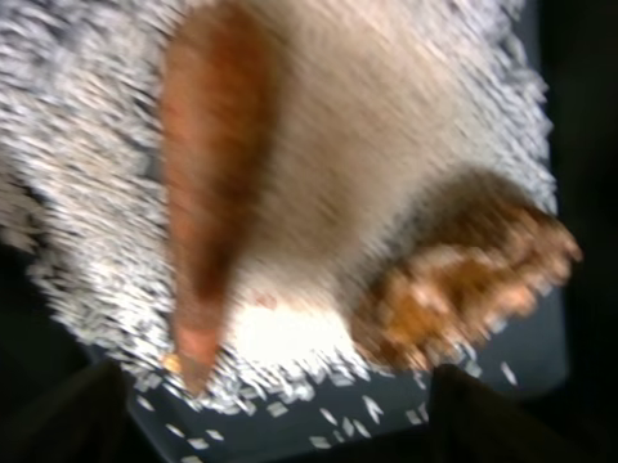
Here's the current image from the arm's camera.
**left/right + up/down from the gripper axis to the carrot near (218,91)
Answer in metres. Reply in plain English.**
In the gripper frame, pointing the fingers straight at the carrot near (218,91) calls for a shift of 0.012 metres to the left and 0.060 metres up.

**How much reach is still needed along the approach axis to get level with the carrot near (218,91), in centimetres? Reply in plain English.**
In the pointing direction, the distance still to close between the jaws and the carrot near (218,91) is 2.4 centimetres.

